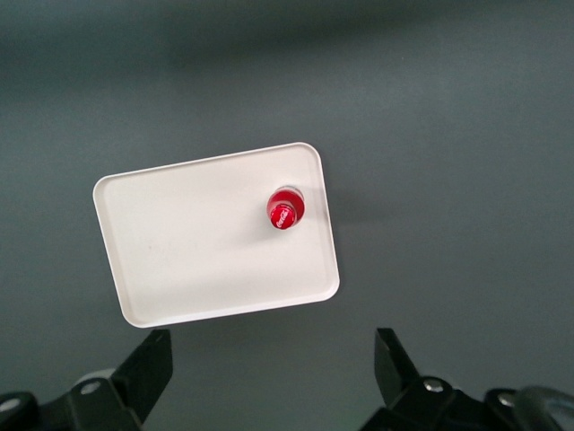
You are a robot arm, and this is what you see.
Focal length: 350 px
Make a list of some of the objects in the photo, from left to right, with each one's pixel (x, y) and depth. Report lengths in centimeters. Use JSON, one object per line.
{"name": "white tray", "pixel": [195, 240], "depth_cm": 58.7}
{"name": "red bottle", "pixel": [285, 207], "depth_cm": 40.5}

